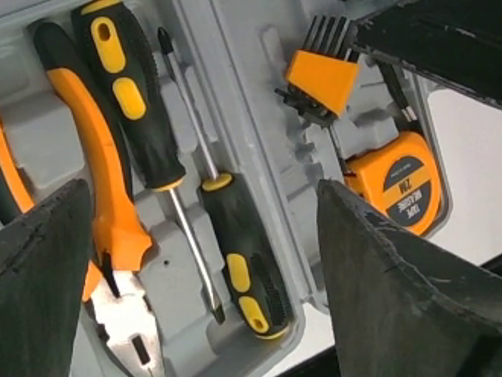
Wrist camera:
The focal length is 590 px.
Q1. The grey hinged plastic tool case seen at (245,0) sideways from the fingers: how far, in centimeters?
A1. right: 2.0 centimeters

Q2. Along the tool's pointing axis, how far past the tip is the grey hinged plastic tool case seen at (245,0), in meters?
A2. 0.157 meters

